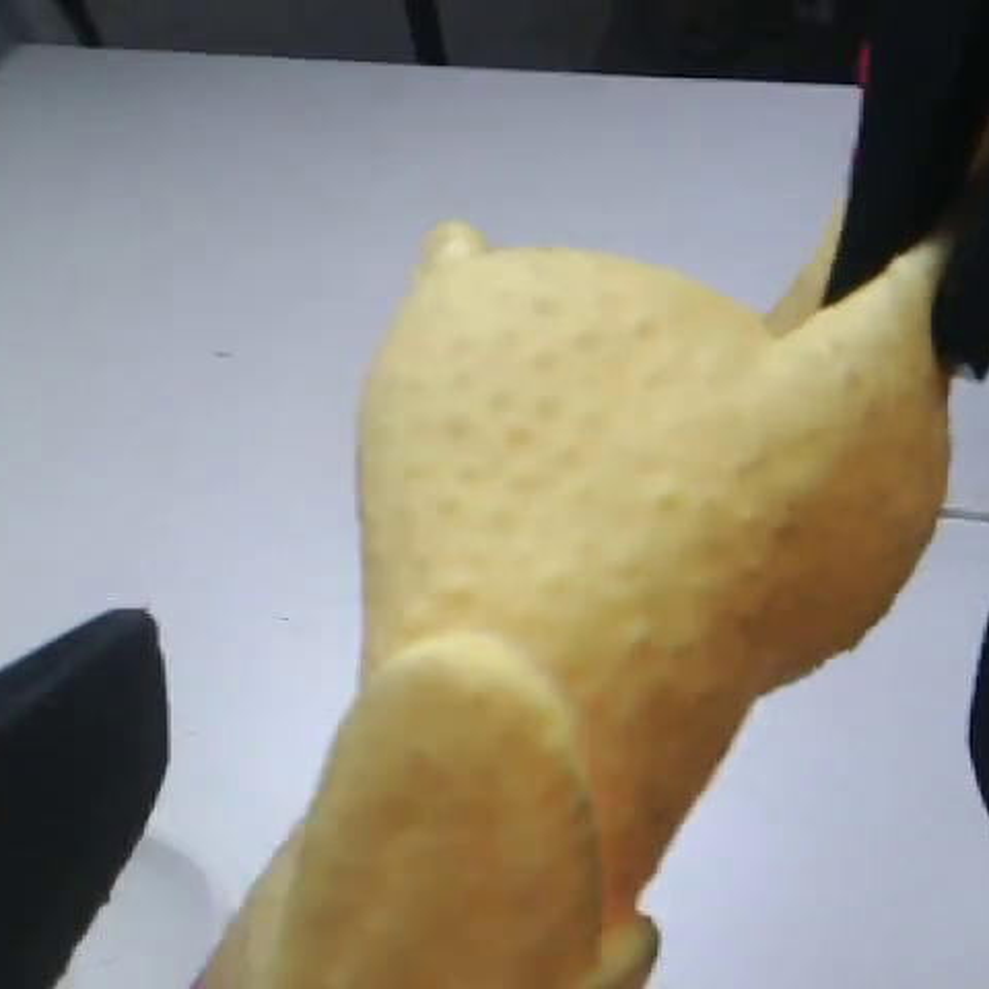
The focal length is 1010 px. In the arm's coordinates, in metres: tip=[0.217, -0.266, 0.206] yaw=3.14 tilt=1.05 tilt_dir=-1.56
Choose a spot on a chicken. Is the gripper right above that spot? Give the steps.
Chicken: pixel (631, 518)
Where the gripper would land: (578, 718)
Gap right in the picture ≈ 0.006 m
Gap up in the picture ≈ 0.009 m
Picture right, in the arm's axes = (cos(yaw), sin(yaw)) = (cos(3.14), sin(3.14)) = (-1.000, 0.002)
Picture up, in the arm's axes = (-sin(yaw), cos(yaw)) = (-0.002, -1.000)
Move = gap right · picture right + gap up · picture up = 0.006 · (-1.000, 0.002) + 0.009 · (-0.002, -1.000) = (-0.006, -0.009) m
Target = tip + move = (0.217, -0.266) + (-0.006, -0.009) = (0.211, -0.275) m
Length of the move = √((-0.006)² + (-0.009)²) = 0.011 m
Lined up (within 0.02 m)? 0.011 < 0.02, so yes
